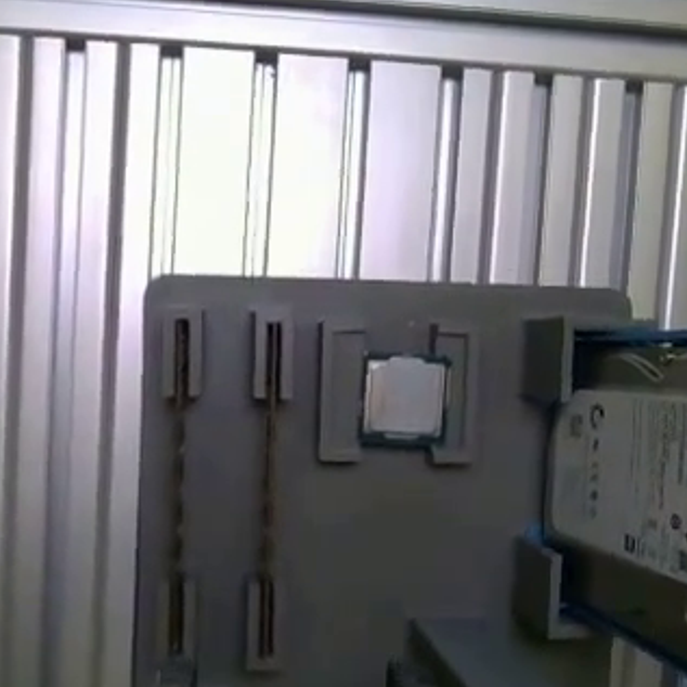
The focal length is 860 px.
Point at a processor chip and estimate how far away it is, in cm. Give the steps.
Pixel: (404, 404)
Endpoints: (402, 441), (406, 356)
Size in the image = √((406 - 402)² + (441 - 356)²) = 85 px
Real size ≈ 3.4 cm
Distance from the camera = focal length · real size / size in the image = 860 · 3.4 / 85 = 34.4 cm
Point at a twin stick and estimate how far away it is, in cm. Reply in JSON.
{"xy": [267, 486], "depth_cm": 35.6}
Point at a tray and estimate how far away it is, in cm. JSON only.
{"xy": [404, 542], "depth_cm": 36.3}
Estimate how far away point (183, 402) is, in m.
0.350
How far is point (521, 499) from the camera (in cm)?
36.4
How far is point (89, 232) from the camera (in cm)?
35.6
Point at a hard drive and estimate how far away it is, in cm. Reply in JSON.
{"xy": [675, 519], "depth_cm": 27.0}
